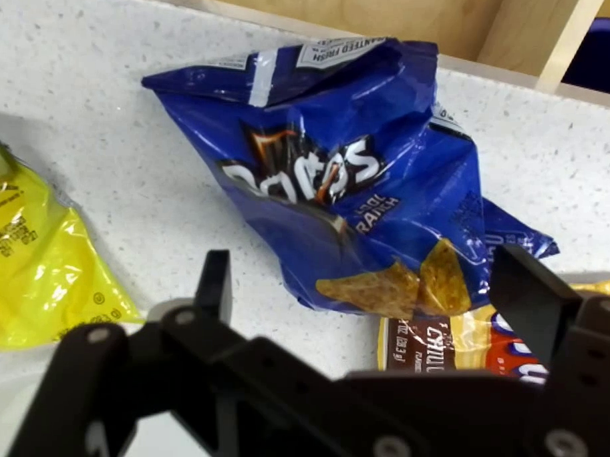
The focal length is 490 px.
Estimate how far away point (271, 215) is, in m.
0.20
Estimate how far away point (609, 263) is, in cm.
25.6
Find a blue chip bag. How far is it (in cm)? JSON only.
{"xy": [338, 155], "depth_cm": 18.5}
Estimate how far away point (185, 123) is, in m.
0.20
